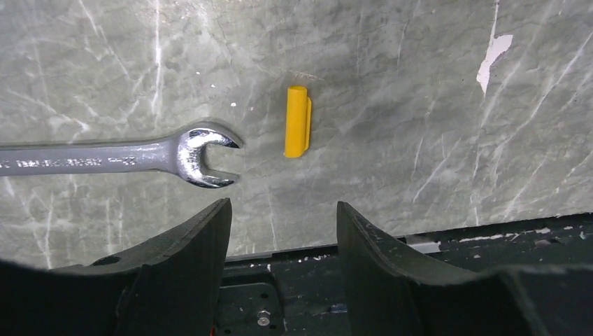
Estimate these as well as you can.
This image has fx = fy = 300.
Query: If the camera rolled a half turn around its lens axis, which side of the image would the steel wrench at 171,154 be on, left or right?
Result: Right
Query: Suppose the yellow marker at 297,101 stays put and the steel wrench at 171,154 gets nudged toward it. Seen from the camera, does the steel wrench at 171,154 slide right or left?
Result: Right
